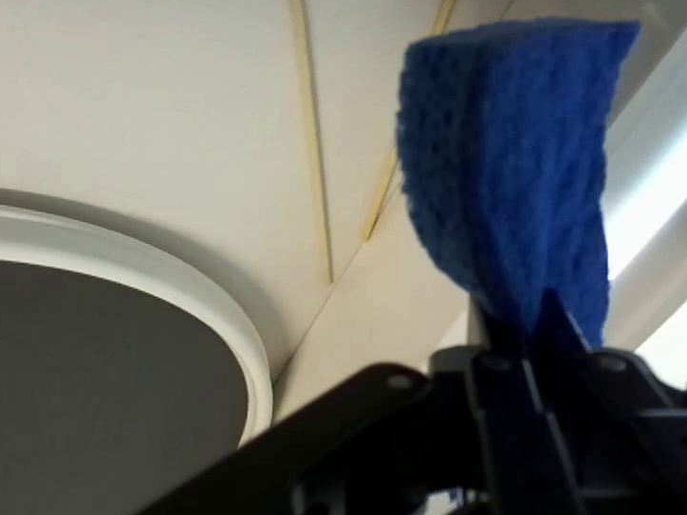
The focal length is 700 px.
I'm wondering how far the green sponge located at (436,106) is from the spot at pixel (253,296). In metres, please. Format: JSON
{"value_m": null}

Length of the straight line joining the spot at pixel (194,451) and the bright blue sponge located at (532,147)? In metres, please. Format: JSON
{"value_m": 0.458}

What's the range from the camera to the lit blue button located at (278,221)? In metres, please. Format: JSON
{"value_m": null}

